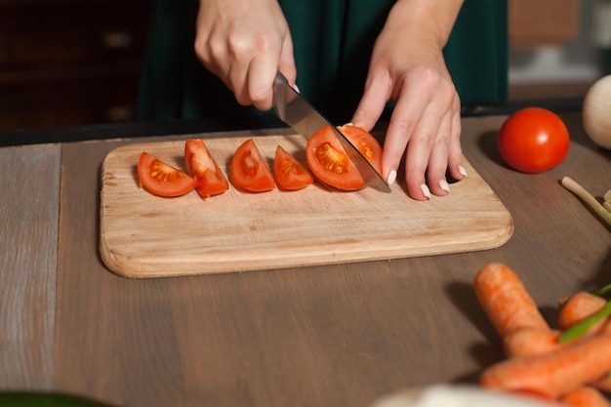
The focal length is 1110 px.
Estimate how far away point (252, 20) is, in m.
1.095
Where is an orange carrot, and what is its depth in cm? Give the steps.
Position in the image: (507, 301)
Opposite edges: (480, 269), (540, 329)
Apparent size = √((540 − 480)² + (329 − 269)²) = 85 px
True size ≈ 6.4 cm
Distance from the camera = focal length × true size / apparent size = 1110 × 6.4 / 85 = 83.6 cm
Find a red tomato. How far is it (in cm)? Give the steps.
Position in the image: (337, 157)
Opposite edges: (305, 156), (381, 155)
Apparent size = √((381 − 305)² + (156 − 155)²) = 76 px
True size ≈ 6.9 cm
Distance from the camera = focal length × true size / apparent size = 1110 × 6.9 / 76 = 100.8 cm
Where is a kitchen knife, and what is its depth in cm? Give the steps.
Position in the image: (314, 122)
Opposite edges: (273, 88), (389, 190)
Apparent size = √((389 − 273)² + (190 − 88)²) = 154 px
True size ≈ 14.8 cm
Distance from the camera = focal length × true size / apparent size = 1110 × 14.8 / 154 = 106.7 cm
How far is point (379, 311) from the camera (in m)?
0.893
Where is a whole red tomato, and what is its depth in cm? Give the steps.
Position in the image: (533, 141)
Opposite edges: (498, 143), (569, 138)
Apparent size = √((569 − 498)² + (143 − 138)²) = 71 px
True size ≈ 6.9 cm
Distance from the camera = focal length × true size / apparent size = 1110 × 6.9 / 71 = 107.9 cm
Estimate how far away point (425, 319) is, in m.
0.887
